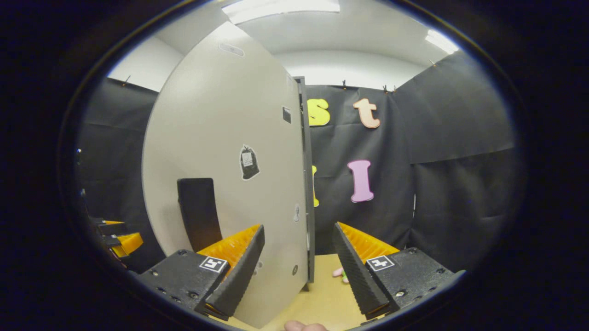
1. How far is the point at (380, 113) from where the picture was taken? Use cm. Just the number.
90
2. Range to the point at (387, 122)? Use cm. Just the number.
88
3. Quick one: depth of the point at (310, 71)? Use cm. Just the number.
106
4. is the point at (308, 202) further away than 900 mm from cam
No.
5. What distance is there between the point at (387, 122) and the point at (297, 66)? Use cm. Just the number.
100
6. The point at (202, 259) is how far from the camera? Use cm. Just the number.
6
